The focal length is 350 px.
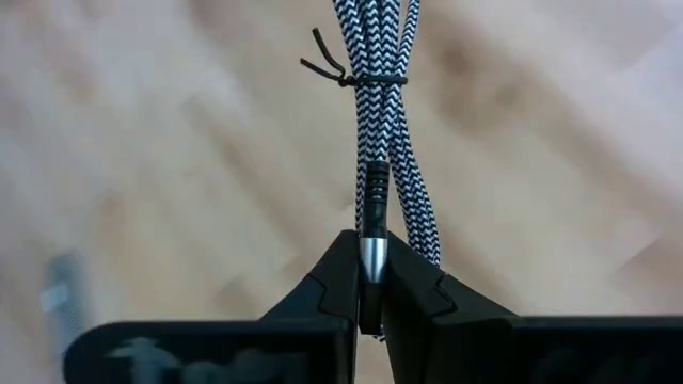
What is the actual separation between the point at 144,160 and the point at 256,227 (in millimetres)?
115

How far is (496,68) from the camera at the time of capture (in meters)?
0.214

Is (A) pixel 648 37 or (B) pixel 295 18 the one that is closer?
(A) pixel 648 37

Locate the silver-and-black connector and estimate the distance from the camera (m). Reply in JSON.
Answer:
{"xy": [369, 254], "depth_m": 0.087}

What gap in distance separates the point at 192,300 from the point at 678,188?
0.310 metres

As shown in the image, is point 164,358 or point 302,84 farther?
point 302,84

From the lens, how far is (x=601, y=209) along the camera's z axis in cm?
19.2

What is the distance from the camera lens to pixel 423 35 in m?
0.228

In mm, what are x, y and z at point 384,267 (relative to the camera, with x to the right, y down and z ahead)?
(11, 19, 85)

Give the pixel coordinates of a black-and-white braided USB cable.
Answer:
(376, 107)

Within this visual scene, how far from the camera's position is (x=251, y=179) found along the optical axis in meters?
0.252

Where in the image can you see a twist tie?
(355, 81)

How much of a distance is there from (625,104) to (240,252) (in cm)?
25.7

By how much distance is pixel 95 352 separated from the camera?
3.5 cm

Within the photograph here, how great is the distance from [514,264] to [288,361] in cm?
19.9

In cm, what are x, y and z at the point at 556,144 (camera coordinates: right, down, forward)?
(12.6, -2.6, 20.1)

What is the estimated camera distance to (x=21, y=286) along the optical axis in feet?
0.994

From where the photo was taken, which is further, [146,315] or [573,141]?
[146,315]

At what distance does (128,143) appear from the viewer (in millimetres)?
286

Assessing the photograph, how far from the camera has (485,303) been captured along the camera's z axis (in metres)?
0.063
